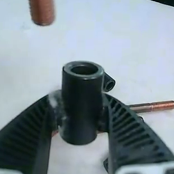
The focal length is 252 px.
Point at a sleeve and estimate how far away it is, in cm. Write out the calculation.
Pixel: (83, 91)
Endpoints: (78, 145), (85, 61)
Span in the image = √((85 - 78)² + (145 - 61)²) = 84 px
True span ≈ 4.0 cm
Depth = focal length × true span / span in the image = 252 × 4.0 / 84 = 12.0 cm
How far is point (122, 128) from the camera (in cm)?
10.0
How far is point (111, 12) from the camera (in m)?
0.442
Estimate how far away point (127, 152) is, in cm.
8.8
